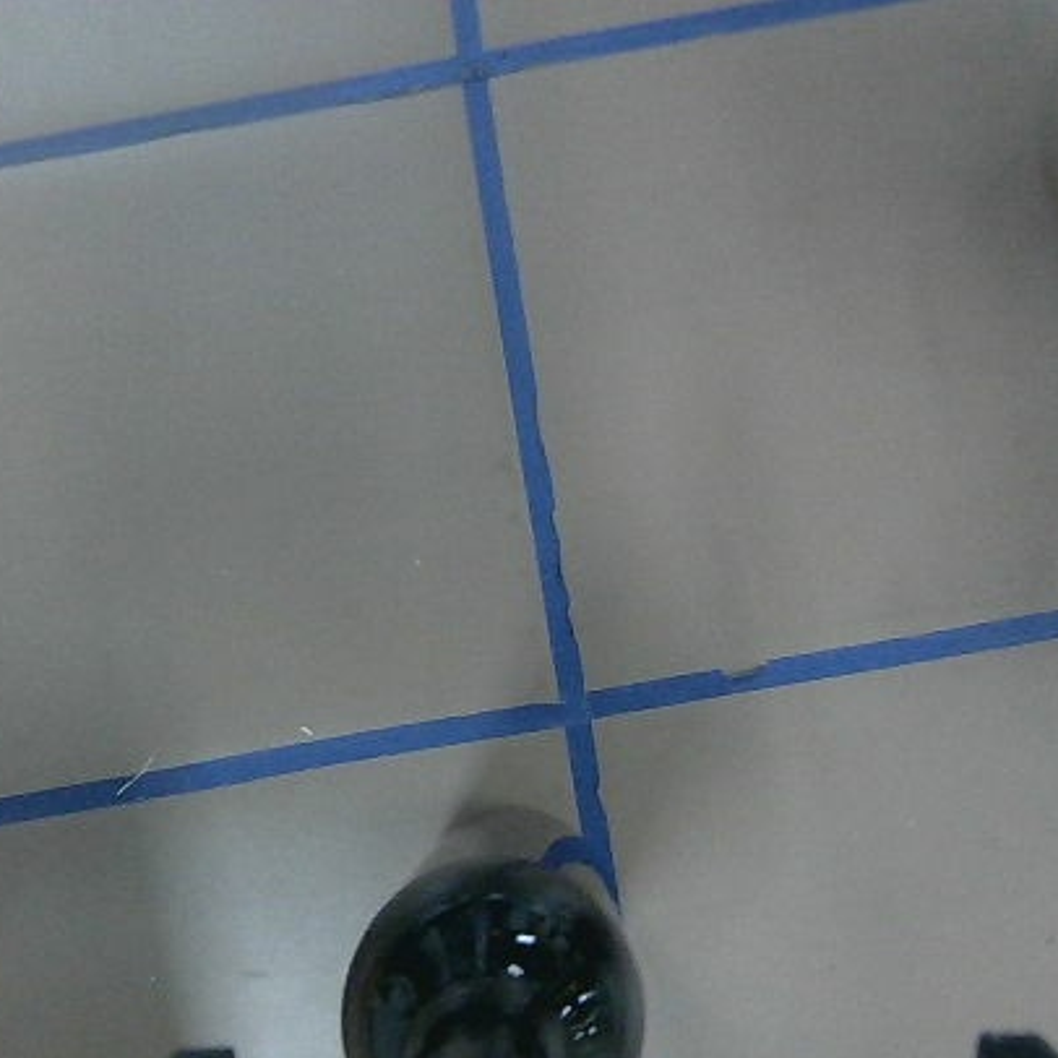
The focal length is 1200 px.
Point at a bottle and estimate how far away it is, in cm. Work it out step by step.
Position in the image: (493, 988)
Edge pixels: (345, 1028), (642, 1028)
Span in the image = 642 − 345 = 297 px
Physical span ≈ 6.9 cm
Distance from the camera = focal length × physical span / span in the image = 1200 × 6.9 / 297 = 27.9 cm
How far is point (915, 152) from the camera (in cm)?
43.9
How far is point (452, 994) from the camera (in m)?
0.261
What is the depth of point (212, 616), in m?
0.440
